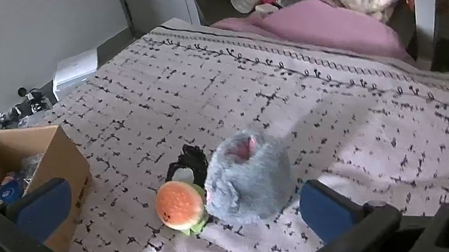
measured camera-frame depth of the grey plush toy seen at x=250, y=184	32 centimeters
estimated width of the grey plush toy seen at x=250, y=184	8 centimeters
